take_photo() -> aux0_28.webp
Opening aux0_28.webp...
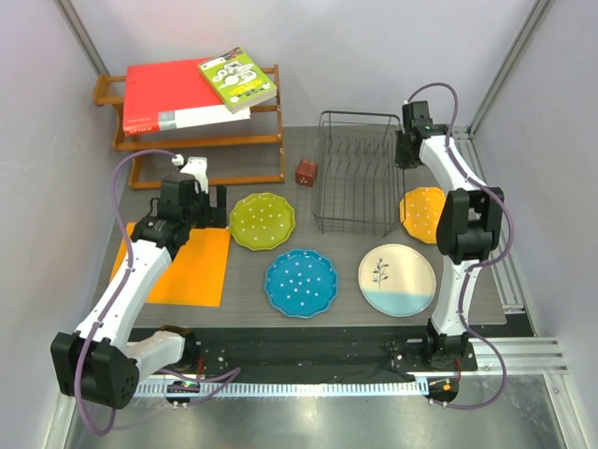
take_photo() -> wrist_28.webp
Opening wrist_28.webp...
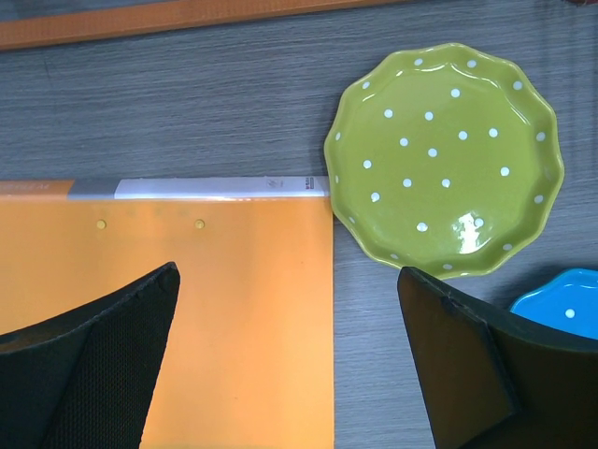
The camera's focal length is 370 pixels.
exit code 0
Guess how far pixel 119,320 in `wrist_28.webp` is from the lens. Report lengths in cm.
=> 9.8 cm
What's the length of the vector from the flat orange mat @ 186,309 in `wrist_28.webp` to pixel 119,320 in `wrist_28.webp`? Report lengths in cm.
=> 23.0 cm
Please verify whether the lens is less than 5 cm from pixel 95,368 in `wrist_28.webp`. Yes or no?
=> no
